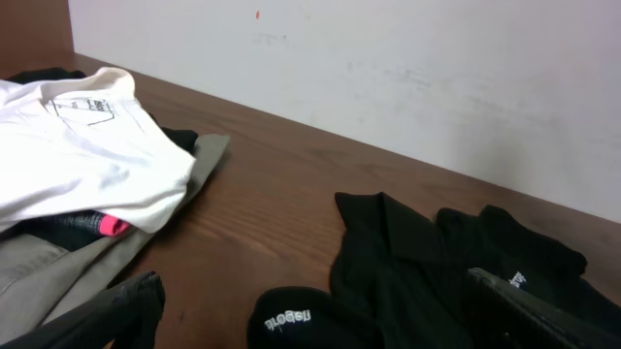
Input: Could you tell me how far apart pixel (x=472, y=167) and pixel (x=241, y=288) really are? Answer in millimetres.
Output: 516
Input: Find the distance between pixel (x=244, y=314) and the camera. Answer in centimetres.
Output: 26.0
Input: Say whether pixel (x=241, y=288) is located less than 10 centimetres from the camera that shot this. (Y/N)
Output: N.
